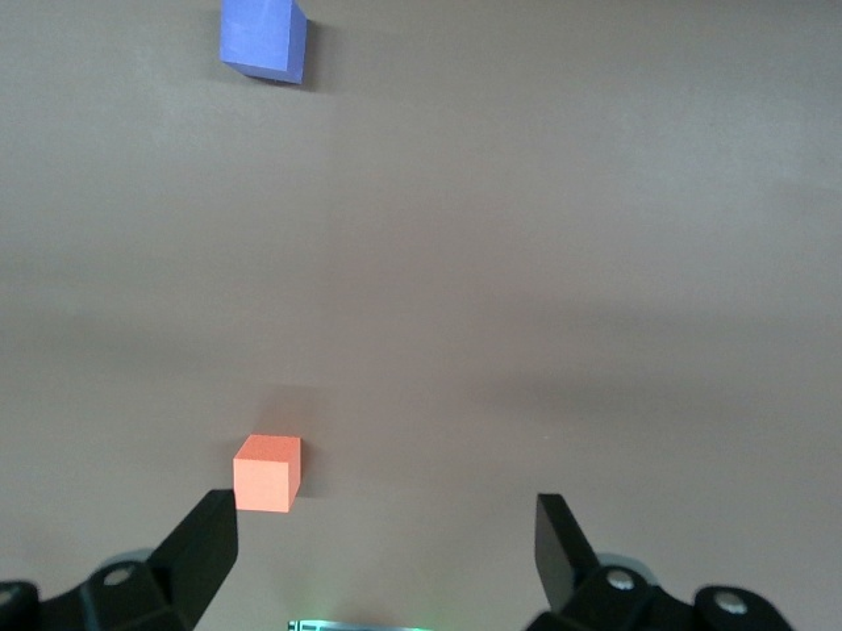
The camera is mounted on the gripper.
Query: If someone blew on the orange block @ (267, 460) from the side facing the middle of the photo, which way would it drift in the image, left or right?
Result: left
Query: Zoomed in at the top of this image and scrolling down, which of the blue block @ (265, 32) or the orange block @ (267, 460) comes into view first?
Result: the blue block
Query: In pixel coordinates where y counts downward from the top row, which of the blue block @ (265, 32) or the orange block @ (267, 460) has the smaller y value?
Result: the blue block
